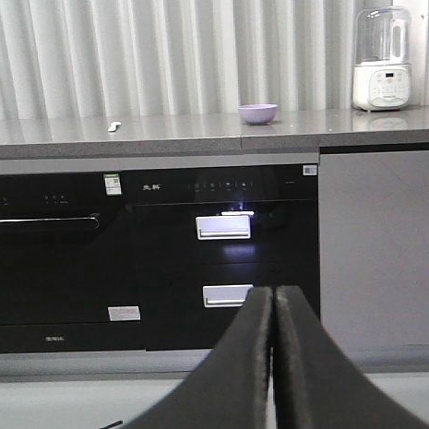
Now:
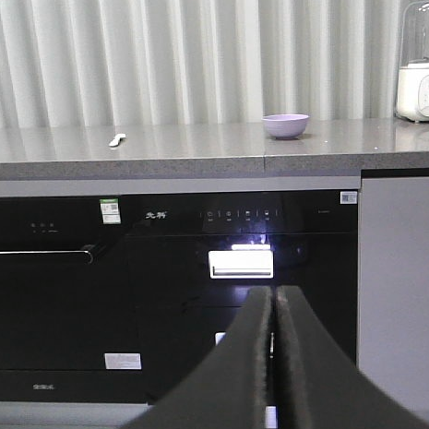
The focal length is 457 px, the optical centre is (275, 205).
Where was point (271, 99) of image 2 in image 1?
[246, 92]
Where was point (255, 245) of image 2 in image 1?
[234, 212]
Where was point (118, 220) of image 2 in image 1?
[119, 192]
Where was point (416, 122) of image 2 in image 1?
[368, 111]
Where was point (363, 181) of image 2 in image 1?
[320, 156]
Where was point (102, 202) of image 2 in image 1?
[106, 177]
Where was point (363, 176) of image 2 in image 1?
[320, 152]
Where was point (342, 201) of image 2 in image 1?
[305, 173]
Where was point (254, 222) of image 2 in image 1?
[233, 192]
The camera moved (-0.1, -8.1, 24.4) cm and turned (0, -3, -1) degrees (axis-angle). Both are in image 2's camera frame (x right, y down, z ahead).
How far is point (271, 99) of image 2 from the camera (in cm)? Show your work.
In image 1: (246, 92)
Lens distortion: small
Without the rotation = (246, 92) rotated by (0, 3, 1) degrees = (272, 92)
Disparity in y = 92 - 99 = -7 px, too small to triangulate
Estimated depth ≈ 168.0 cm
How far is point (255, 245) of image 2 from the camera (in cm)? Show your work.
In image 1: (234, 212)
Lens distortion: small
Without the rotation = (234, 212) rotated by (0, 3, 1) degrees = (258, 211)
Disparity in y = 211 - 245 = -34 px
Pixels from centre = 211 - 205 = 6 px
Depth = (focal length * move down - pixels from centre * move ahead) / disparity = (457 * (-8.1) - 6 * 24.4) / (-34) = (-3701.7 - 146.4) / (-34) = -3848.1 / (-34) = 113.2 cm
